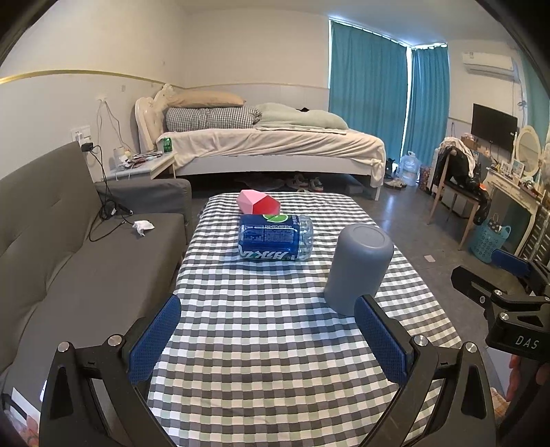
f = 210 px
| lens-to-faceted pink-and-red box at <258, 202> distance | 38.8 centimetres |
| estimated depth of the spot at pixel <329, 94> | 260.6 centimetres |
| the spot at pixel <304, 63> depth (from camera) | 232.9 centimetres |
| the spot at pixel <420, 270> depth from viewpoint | 102.9 centimetres |
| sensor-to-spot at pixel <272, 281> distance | 29.8 centimetres |
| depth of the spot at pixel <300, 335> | 22.3 centimetres |
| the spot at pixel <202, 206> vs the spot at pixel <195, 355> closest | the spot at pixel <195, 355> |
